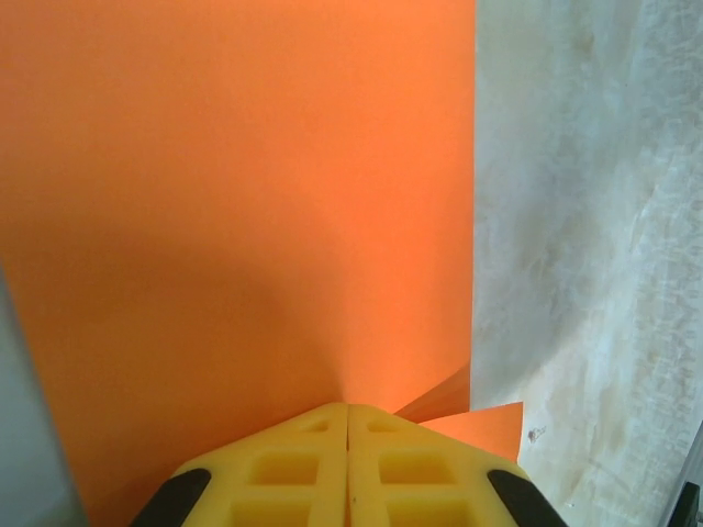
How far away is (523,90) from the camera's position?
0.137 metres

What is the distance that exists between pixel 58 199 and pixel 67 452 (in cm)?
3.6

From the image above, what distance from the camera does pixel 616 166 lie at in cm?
20.1

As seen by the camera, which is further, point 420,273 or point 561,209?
point 561,209

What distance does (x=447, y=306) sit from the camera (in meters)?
0.120

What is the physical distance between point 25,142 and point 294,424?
0.198ft

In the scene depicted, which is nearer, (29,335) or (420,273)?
(29,335)

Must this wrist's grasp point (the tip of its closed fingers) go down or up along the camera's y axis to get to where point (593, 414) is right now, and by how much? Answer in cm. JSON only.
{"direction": "down", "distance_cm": 4.0}

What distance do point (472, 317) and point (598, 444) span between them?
157 millimetres

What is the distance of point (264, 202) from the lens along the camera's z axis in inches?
3.11

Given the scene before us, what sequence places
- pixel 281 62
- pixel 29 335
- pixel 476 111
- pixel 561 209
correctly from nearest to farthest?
pixel 29 335 < pixel 281 62 < pixel 476 111 < pixel 561 209

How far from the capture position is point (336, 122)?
0.088m

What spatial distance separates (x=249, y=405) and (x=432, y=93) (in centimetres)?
8.3

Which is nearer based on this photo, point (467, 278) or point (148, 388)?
point (148, 388)

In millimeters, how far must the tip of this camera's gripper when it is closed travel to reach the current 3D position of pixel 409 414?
26

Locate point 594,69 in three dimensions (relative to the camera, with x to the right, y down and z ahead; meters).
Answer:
(0.101, -0.080, 0.173)

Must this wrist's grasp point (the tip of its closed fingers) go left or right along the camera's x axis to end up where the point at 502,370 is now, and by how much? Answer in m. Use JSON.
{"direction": "right", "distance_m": 0.053}

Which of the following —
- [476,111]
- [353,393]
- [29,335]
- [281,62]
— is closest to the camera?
[29,335]

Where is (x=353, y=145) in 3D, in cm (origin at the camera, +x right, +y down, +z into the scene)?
(0.2, -2.6, 9.1)

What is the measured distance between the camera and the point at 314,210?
0.087m

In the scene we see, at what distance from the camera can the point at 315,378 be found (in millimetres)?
92

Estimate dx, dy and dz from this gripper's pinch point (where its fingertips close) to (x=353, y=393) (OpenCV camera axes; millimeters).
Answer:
(1, -5, 6)

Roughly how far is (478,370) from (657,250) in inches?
8.06

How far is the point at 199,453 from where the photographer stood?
0.249 feet

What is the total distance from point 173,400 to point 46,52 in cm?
5.4

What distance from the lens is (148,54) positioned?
6.3 centimetres

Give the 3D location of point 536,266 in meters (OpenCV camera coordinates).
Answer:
(0.069, 0.000, 0.156)
